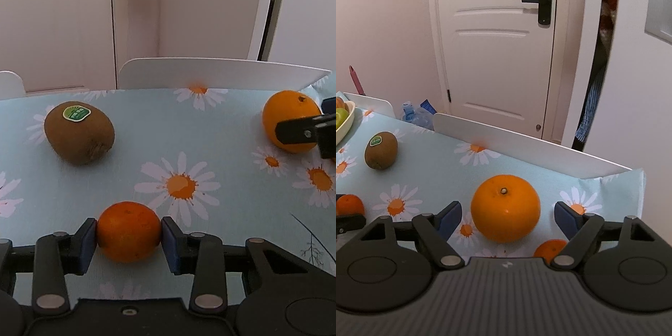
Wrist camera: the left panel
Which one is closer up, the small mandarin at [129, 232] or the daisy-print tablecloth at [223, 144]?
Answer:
Between the small mandarin at [129, 232] and the daisy-print tablecloth at [223, 144], the one that comes first in depth is the small mandarin.
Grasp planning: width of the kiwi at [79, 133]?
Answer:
Measured across, the kiwi at [79, 133] comes to 48 mm.
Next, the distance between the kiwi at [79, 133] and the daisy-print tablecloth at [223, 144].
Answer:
The segment joining the kiwi at [79, 133] and the daisy-print tablecloth at [223, 144] has a length of 124 mm.
